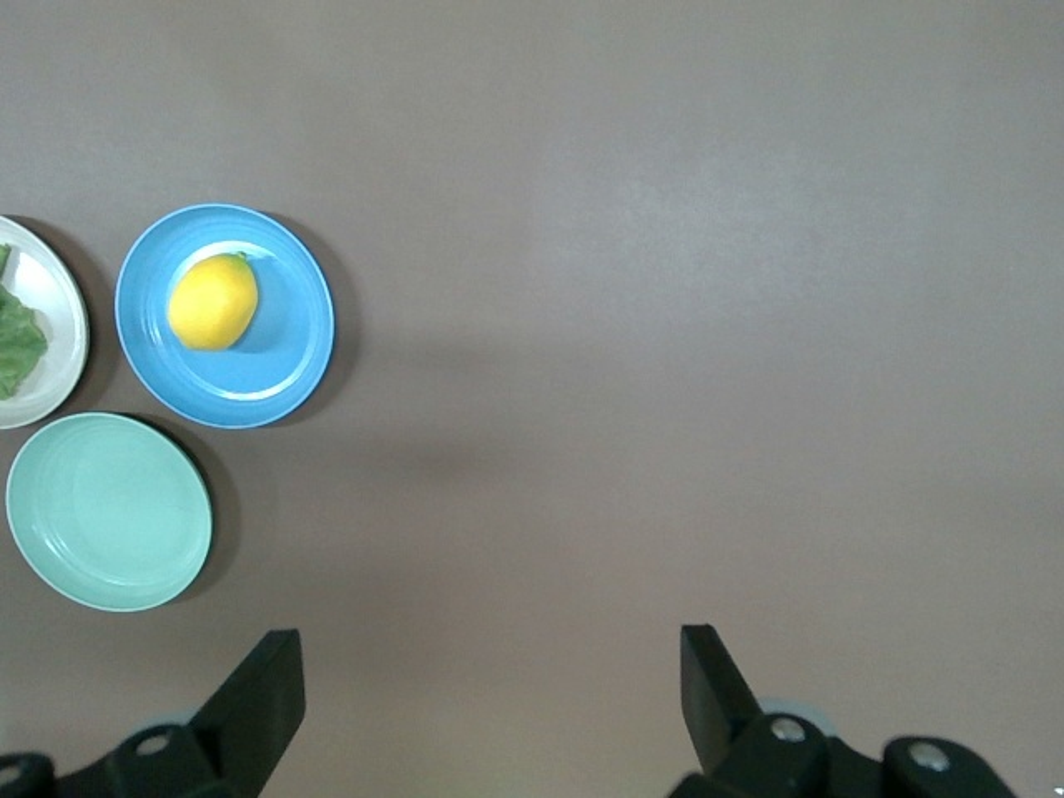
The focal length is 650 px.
Operator: Determine whether the plate seen at (250, 383) is narrower than 470 millimeters. (yes/no)
Robot: yes
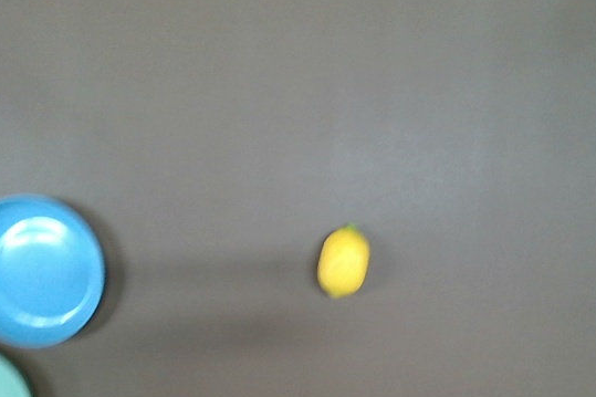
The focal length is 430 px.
Operator: Determine whether the lemon is narrower than 90 millimeters. (yes/no)
Robot: yes
